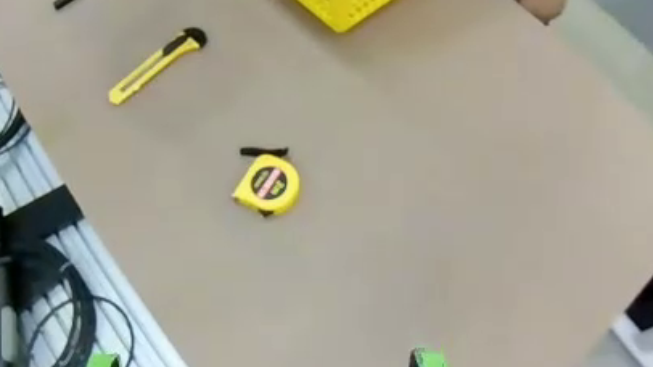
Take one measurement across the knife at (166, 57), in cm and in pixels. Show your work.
True size ≈ 14.9 cm
Opposite edges: (108, 97), (204, 31)
Size in the image = √((204 − 108)² + (97 − 31)²) = 116 px
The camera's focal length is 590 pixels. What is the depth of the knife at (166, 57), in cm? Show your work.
Depth = focal length × true size / size in the image = 590 × 14.9 / 116 = 75.8 cm
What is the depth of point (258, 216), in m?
0.633
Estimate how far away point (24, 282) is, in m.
0.806
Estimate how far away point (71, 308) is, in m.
0.790
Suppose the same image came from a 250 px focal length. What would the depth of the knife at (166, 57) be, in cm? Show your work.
Depth = focal length × true size / size in the image = 250 × 14.9 / 116 = 32.1 cm
